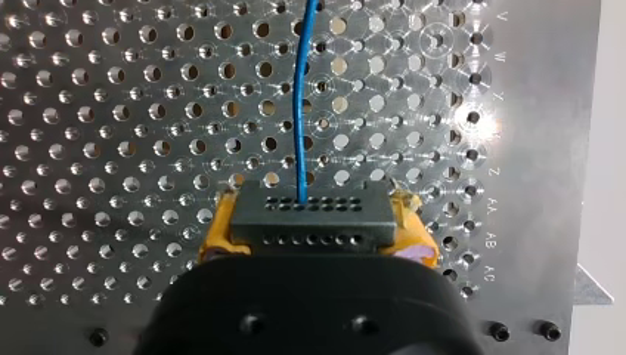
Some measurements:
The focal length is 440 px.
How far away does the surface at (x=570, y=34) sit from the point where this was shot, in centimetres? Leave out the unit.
22.7
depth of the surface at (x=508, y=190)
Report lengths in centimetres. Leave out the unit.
24.6
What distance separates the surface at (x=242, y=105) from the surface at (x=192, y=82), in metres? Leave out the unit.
0.029
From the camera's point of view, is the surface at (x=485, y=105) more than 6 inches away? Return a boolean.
true
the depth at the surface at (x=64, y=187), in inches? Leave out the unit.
10.1
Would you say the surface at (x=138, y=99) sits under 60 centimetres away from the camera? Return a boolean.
true
